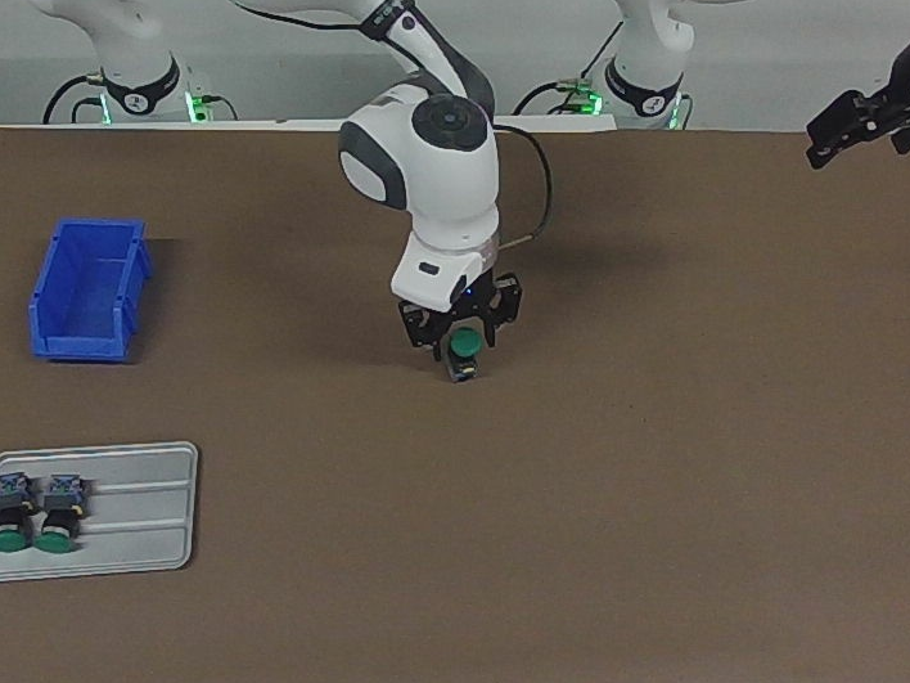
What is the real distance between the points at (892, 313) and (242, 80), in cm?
146.4
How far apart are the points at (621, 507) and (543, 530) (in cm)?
9.6
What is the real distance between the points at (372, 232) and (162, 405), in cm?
37.4
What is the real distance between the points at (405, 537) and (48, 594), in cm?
38.2
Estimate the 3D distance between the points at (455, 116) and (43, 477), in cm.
60.6
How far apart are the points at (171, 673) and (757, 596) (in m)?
0.613
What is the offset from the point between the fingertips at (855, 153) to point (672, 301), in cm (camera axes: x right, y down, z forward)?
-7.8, 15.1, 28.2
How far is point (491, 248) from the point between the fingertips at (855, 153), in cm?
36.6
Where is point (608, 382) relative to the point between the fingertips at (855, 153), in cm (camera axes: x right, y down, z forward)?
-18.3, 25.1, 21.4
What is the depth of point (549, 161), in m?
1.203
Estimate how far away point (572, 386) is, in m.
0.990
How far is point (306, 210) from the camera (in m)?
1.145
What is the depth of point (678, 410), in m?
0.966
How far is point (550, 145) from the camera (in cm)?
123.8
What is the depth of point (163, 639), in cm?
80.7
